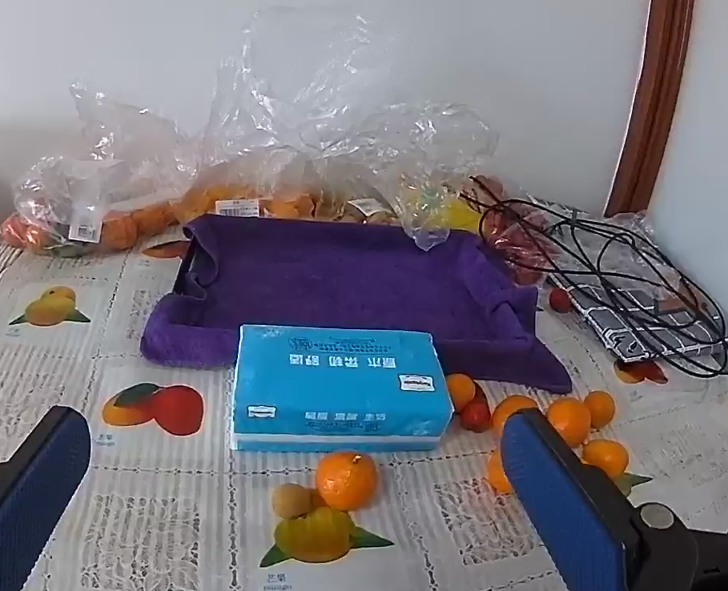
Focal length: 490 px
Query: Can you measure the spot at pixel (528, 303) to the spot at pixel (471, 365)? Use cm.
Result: 10.7 cm
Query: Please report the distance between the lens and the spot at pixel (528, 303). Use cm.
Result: 49.4 cm
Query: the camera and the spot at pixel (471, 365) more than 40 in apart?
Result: no
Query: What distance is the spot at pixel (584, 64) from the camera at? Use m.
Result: 0.665 m
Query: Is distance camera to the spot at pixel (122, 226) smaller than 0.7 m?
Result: yes
